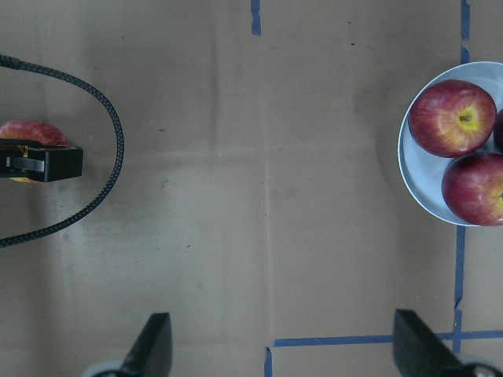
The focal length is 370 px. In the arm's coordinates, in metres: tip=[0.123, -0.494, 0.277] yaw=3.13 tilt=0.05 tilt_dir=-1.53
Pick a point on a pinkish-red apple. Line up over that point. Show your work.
Pinkish-red apple: pixel (453, 114)
Spot straight below the gripper: (265, 224)
Offset right in the image: about 0.181 m
Offset up in the image: about 0.116 m
Image right, in the arm's axes = (cos(yaw), sin(yaw)) = (cos(3.13), sin(3.13)) = (-1.000, 0.012)
Image up, in the arm's axes = (-sin(yaw), cos(yaw)) = (-0.012, -1.000)
Move = offset right * image right + offset up * image up = 0.181 * (-1.000, 0.012) + 0.116 * (-0.012, -1.000) = (-0.182, -0.114) m
Goal = tip + move = (0.123, -0.494) + (-0.182, -0.114) = (-0.059, -0.608) m
Length of the move = sqrt((-0.182)^2 + (-0.114)^2) = 0.215 m
Lined up to begin with (within 0.02 m)? 0.215 >= 0.02, so no
